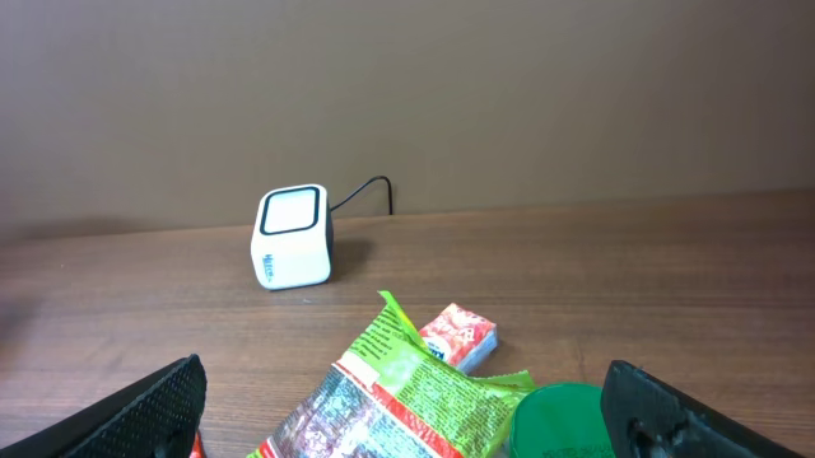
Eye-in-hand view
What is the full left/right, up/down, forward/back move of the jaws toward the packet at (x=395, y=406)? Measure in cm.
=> Left by 0.6 centimetres, down by 13.6 centimetres, forward by 11.4 centimetres.
